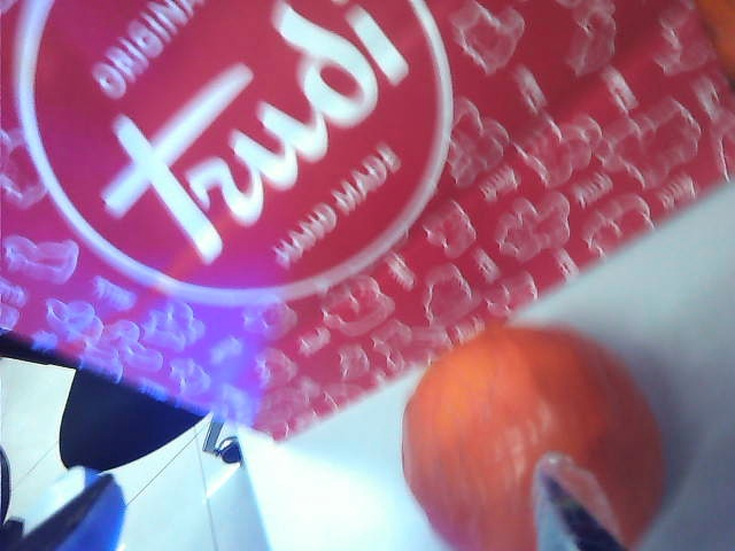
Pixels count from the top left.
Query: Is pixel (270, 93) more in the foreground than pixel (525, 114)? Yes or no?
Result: yes
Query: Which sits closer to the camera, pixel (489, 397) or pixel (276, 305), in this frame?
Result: pixel (489, 397)
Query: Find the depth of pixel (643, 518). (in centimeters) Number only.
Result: 15.3
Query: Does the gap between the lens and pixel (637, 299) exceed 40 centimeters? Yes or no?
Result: no
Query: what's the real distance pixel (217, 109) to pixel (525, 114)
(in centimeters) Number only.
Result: 8.9
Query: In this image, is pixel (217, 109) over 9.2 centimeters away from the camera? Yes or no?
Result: yes
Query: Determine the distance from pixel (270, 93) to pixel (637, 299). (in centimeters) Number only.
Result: 15.3
